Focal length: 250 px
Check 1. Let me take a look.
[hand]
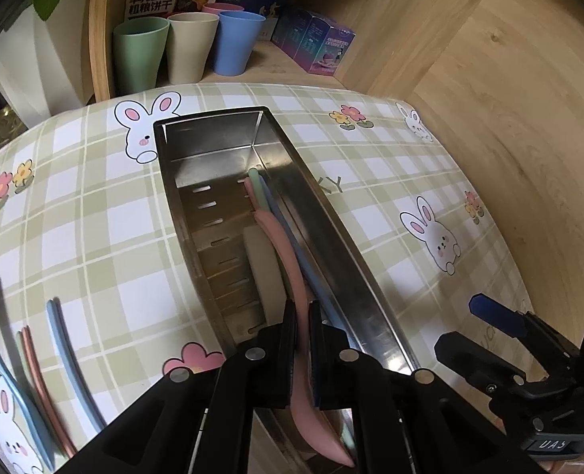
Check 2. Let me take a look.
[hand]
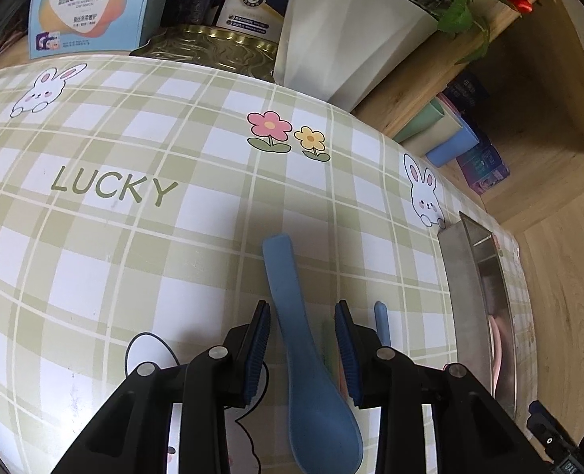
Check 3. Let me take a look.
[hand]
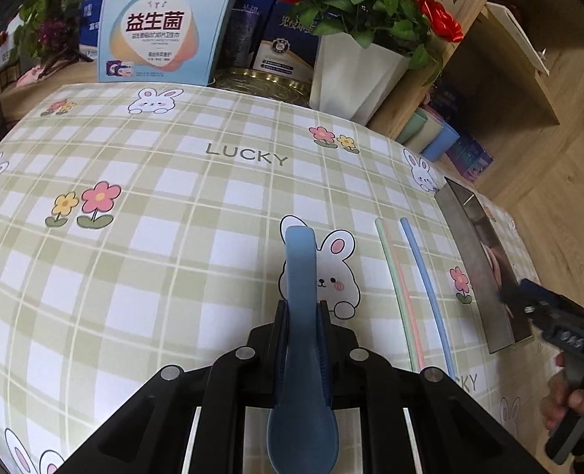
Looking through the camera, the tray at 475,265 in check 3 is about 26 cm away.
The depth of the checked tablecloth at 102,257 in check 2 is 10 cm.
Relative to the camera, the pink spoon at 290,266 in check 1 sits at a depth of 14 cm.
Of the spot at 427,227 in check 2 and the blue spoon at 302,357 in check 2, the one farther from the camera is the spot at 427,227 in check 2.
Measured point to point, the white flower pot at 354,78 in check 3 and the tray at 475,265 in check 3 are 34 cm apart.
